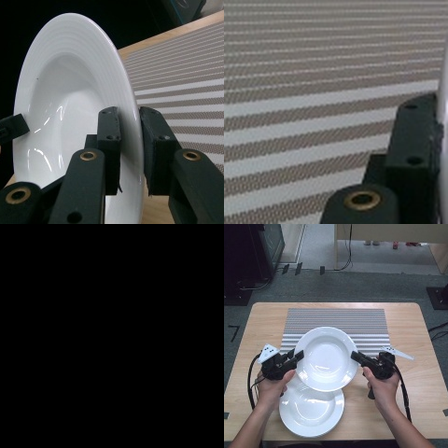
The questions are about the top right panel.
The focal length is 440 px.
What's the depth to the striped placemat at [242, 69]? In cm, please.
~31.7 centimetres
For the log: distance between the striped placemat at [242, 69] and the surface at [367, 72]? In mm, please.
~85 millimetres
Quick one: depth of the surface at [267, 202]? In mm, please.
~240 millimetres
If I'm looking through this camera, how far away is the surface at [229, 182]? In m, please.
~0.247 metres
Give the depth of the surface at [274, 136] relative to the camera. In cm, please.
~27.5 centimetres
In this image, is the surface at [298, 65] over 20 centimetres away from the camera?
yes
